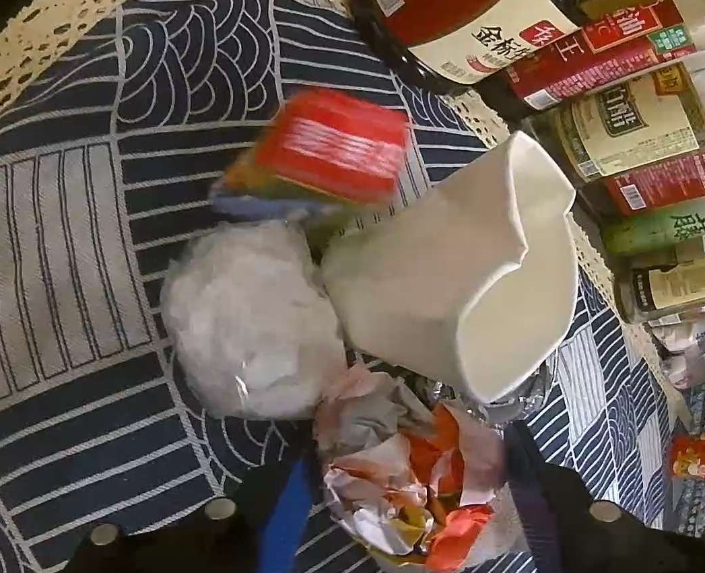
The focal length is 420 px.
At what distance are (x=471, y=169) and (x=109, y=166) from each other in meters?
0.119

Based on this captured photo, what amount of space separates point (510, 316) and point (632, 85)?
0.220 meters

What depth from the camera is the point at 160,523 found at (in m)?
0.108

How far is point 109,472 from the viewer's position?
0.339ft

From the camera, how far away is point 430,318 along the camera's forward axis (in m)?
0.093

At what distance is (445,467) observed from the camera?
0.299 feet

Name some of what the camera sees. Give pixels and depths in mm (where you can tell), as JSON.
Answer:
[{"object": "tissue wad", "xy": [247, 322], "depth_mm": 101}, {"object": "cup", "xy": [456, 295], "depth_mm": 92}, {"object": "cloth", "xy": [45, 255]}, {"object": "wrapper ball", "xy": [409, 497], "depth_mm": 90}]

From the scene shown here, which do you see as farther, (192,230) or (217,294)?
(192,230)

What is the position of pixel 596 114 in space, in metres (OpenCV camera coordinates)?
(0.153, -0.118, 0.221)

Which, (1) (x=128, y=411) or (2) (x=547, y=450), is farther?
(2) (x=547, y=450)

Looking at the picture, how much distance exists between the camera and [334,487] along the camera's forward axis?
0.309 ft

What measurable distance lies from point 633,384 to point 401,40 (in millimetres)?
373

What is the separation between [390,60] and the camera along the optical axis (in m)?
0.202

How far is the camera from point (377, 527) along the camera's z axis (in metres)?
0.091

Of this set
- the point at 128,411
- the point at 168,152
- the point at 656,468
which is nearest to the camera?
the point at 128,411

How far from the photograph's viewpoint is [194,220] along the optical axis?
137mm

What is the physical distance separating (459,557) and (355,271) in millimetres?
87

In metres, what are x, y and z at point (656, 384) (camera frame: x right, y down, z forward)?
(0.363, 0.112, 0.393)
